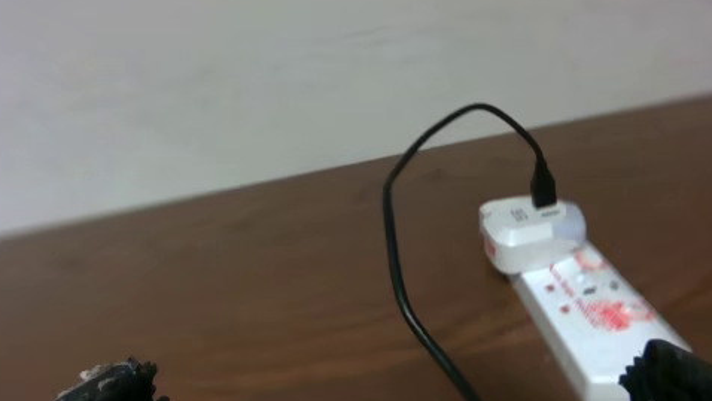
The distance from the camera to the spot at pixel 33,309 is 45.3 centimeters.
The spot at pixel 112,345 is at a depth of 38.5 centimeters.
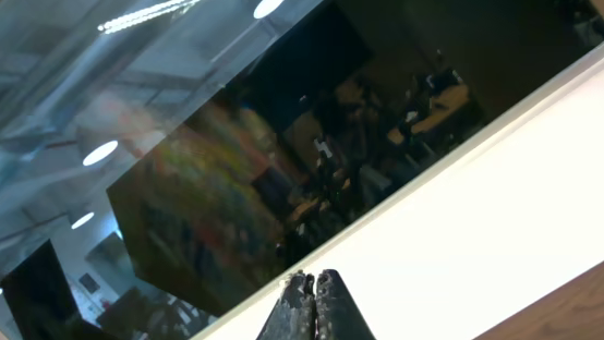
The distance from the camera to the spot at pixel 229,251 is 87.9 centimeters.
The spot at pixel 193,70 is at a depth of 80.8 centimeters.
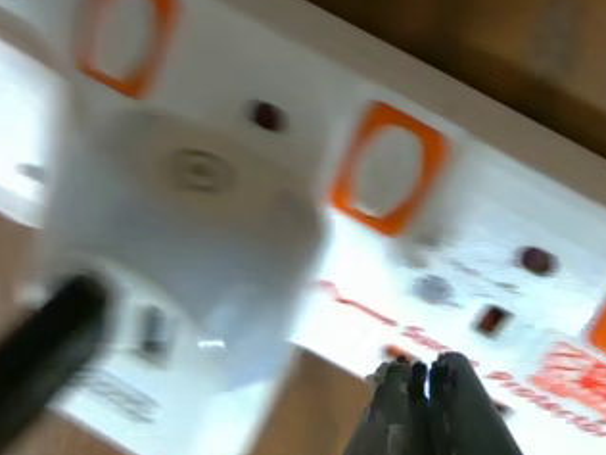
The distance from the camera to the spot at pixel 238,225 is 9.7 centimeters.
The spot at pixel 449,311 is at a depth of 12.1 centimeters.
